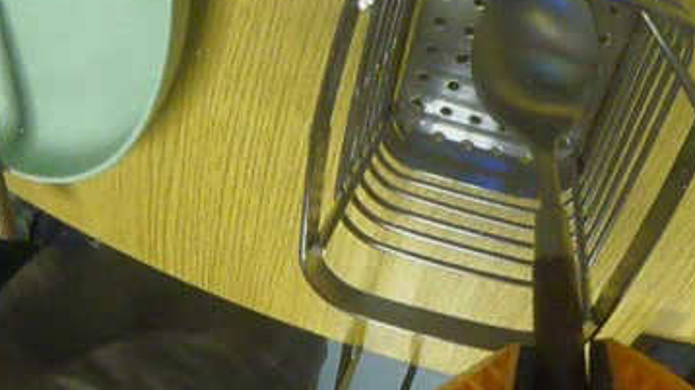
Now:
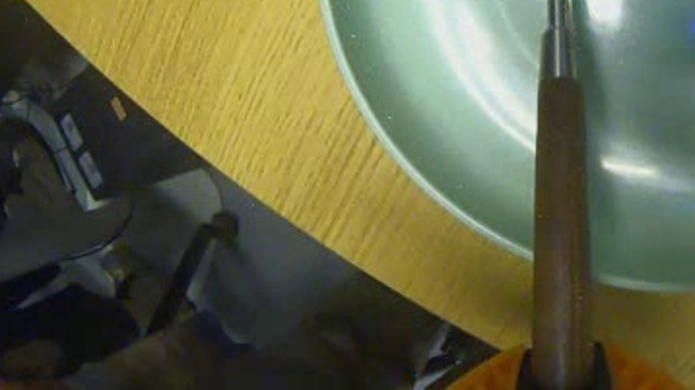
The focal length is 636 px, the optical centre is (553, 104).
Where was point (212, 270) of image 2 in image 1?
hidden
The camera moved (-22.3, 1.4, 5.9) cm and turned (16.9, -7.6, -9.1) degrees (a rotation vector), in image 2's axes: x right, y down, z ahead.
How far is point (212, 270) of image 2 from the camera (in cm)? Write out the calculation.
In image 1: hidden, so can't triangulate
Depth ~ 105.4 cm
